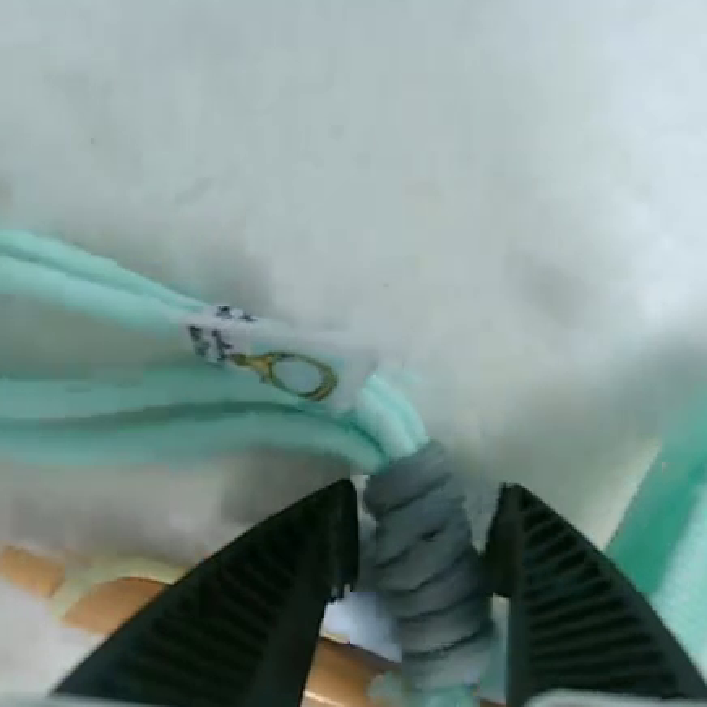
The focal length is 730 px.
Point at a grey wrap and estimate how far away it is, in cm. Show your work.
Pixel: (425, 561)
Edge pixels: (396, 461), (458, 683)
Apparent size = √((458 − 396)² + (683 − 461)²) = 230 px
True size ≈ 4.0 cm
Distance = focal length × true size ÷ apparent size = 730 × 4.0 ÷ 230 = 12.7 cm
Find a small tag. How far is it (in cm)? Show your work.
Pixel: (313, 367)
Edge pixels: (191, 317), (362, 385)
Apparent size = √((362 − 191)² + (385 − 317)²) = 184 px
True size ≈ 3.5 cm
Distance = focal length × true size ÷ apparent size = 730 × 3.5 ÷ 184 = 13.9 cm
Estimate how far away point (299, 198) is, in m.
0.142
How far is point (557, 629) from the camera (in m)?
0.097
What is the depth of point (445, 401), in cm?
15.5
